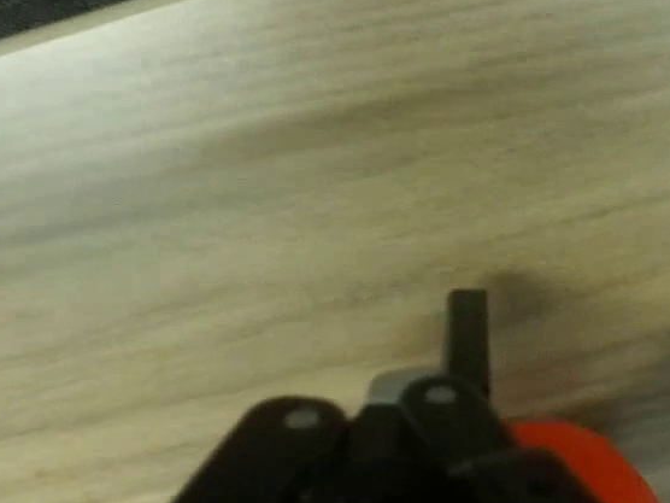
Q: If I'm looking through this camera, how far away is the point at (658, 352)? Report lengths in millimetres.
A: 181
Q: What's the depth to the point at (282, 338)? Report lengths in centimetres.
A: 18.8
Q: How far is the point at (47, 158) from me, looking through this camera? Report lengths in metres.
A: 0.183
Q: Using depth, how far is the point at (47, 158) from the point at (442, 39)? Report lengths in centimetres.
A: 8.1
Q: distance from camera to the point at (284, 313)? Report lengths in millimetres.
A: 187
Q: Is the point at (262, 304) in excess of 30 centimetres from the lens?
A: no
